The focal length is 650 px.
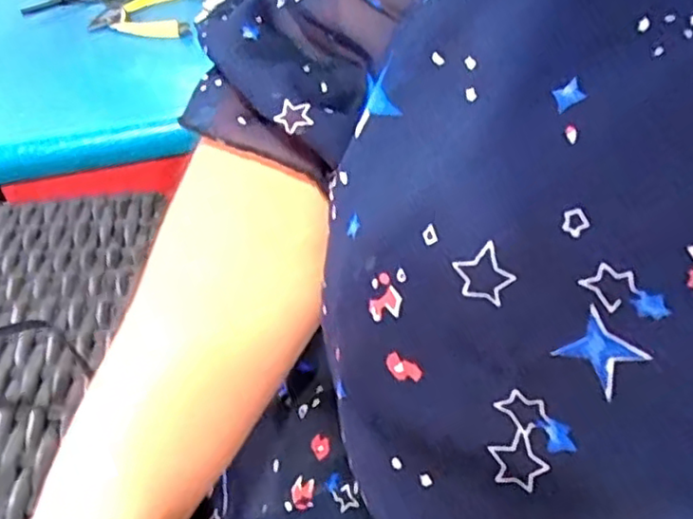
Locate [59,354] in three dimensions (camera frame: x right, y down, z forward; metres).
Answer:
(-0.172, 0.057, 0.375)

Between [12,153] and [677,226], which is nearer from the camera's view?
[677,226]

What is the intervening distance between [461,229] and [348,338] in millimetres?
53

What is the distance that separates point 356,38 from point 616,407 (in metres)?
0.158

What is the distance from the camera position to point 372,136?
0.213m

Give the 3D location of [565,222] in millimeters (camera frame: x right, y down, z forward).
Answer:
(49, -8, 154)

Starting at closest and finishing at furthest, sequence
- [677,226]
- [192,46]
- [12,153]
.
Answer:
1. [677,226]
2. [12,153]
3. [192,46]

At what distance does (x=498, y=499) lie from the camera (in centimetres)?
16.9

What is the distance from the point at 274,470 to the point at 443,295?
6.00 inches

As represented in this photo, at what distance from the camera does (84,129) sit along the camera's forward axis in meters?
0.613

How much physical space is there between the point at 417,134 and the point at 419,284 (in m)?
0.046

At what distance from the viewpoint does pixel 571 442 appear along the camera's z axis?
16.8 cm

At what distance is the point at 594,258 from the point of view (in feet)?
0.507

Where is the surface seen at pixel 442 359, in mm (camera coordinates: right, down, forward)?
(25, 27, 179)

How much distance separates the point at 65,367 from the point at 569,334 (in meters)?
0.305

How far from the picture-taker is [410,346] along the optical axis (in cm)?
18.4

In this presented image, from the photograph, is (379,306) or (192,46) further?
(192,46)

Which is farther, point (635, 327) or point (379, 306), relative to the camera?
point (379, 306)

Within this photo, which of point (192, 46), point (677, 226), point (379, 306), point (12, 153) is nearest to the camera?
point (677, 226)

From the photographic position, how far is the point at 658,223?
146mm

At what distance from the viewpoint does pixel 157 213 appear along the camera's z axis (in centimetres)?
47.6

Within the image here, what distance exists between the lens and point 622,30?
15.3 cm

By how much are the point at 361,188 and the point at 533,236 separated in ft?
0.237
